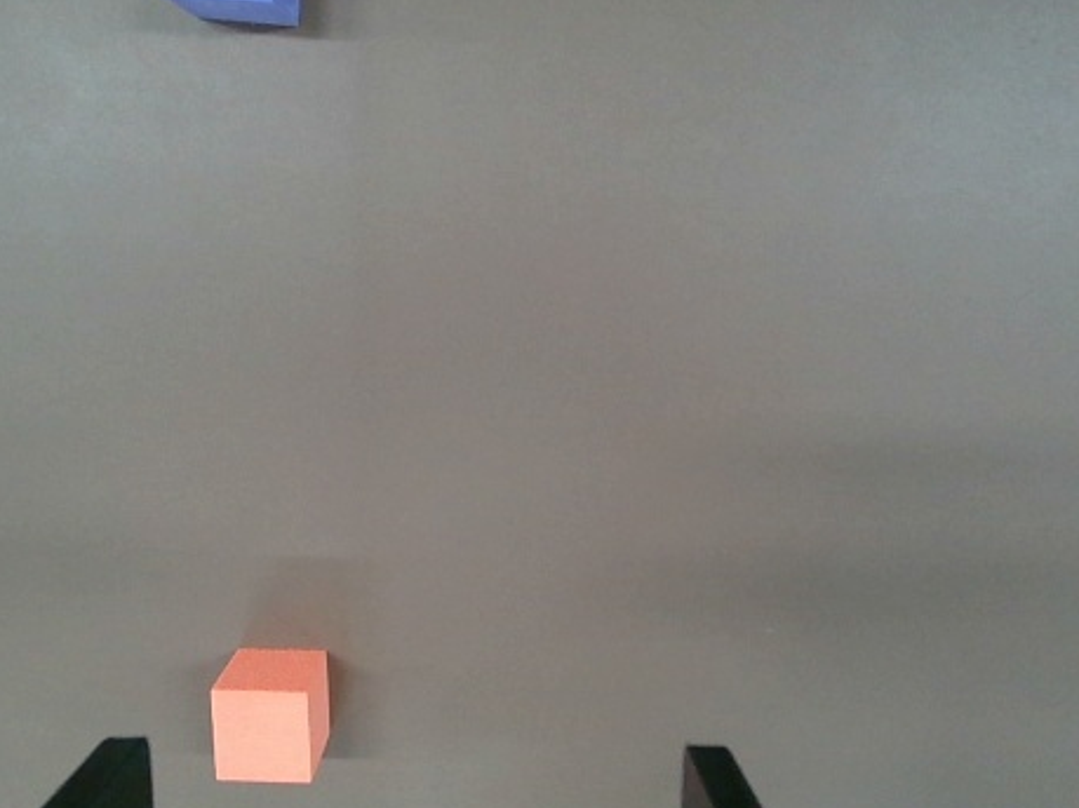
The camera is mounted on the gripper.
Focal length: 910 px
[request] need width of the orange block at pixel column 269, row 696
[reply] I'd estimate 2.8 inches.
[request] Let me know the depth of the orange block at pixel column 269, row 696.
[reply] That's 21.8 inches.
